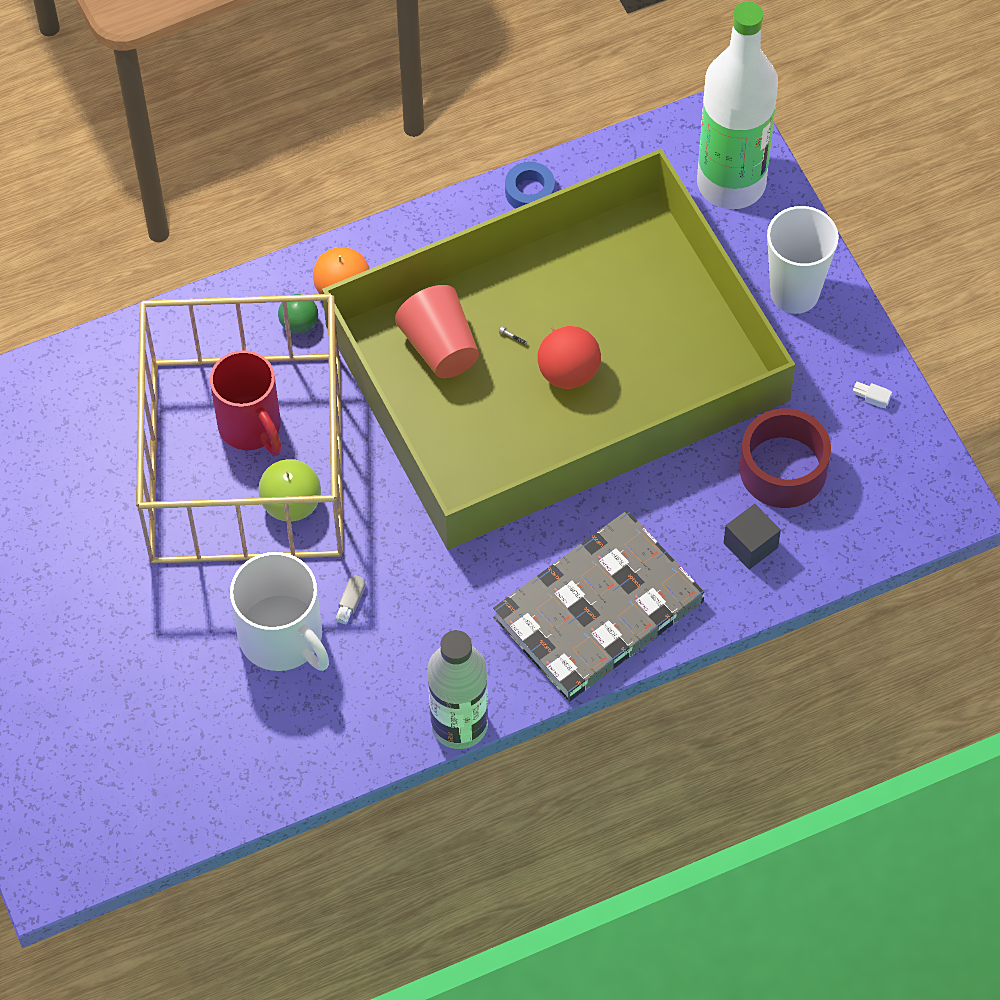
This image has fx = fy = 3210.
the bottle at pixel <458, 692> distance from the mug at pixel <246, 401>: 1.6ft
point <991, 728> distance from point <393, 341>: 3.3ft
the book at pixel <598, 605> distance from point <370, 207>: 4.0ft
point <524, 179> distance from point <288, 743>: 2.3ft
